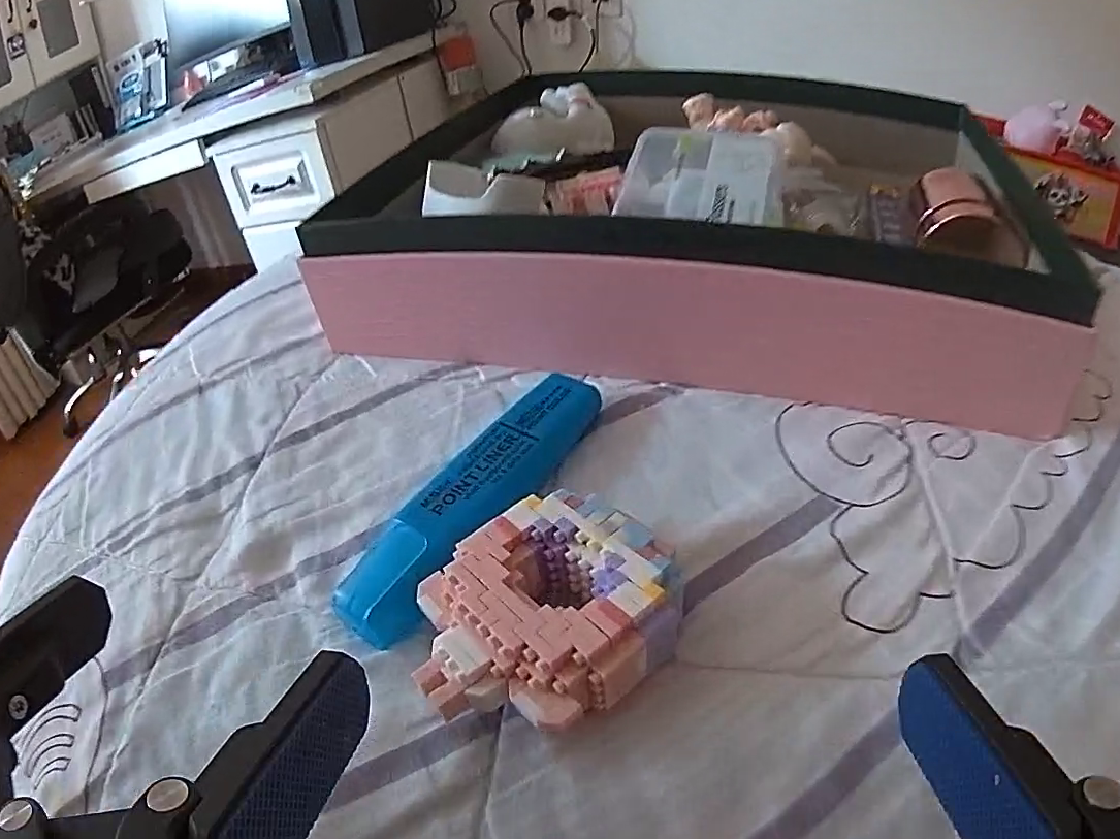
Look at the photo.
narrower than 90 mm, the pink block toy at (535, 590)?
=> yes
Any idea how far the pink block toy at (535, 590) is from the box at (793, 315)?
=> 110 mm
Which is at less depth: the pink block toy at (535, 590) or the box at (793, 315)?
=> the pink block toy
